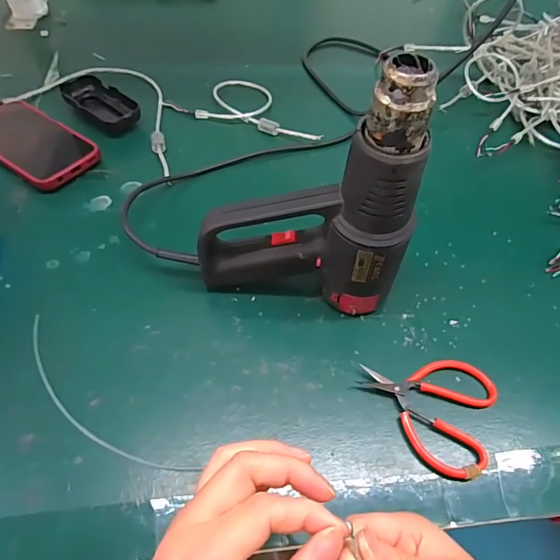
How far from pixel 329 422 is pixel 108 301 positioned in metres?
0.23

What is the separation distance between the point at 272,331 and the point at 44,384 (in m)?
0.19

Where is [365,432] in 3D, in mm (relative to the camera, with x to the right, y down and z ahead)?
(71, 125, 351)

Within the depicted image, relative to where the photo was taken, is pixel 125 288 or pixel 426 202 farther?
pixel 426 202

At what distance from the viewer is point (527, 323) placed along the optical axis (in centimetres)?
40.8

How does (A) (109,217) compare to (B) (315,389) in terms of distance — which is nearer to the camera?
(B) (315,389)

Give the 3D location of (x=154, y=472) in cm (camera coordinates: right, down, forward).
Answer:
(-9.3, 14.4, 33.1)

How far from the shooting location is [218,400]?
36.5 cm

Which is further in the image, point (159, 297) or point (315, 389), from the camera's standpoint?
point (159, 297)

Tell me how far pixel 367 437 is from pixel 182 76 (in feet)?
1.80

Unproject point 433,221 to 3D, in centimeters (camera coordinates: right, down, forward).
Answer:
(17.5, -6.6, 48.0)

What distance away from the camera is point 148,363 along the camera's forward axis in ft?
1.25

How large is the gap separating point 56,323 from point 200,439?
0.17m

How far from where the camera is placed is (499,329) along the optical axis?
0.40 metres

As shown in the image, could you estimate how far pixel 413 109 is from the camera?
0.818ft

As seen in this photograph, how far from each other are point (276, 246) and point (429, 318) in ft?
0.54

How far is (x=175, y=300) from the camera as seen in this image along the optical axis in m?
0.42

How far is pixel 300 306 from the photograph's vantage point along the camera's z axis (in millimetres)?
417

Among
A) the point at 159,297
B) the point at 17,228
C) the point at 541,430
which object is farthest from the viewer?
the point at 17,228

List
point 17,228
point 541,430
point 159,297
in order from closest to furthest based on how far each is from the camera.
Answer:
1. point 541,430
2. point 159,297
3. point 17,228

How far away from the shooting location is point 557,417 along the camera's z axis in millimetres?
358

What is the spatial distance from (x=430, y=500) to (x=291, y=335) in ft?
0.57

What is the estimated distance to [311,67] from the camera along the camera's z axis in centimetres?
65.4
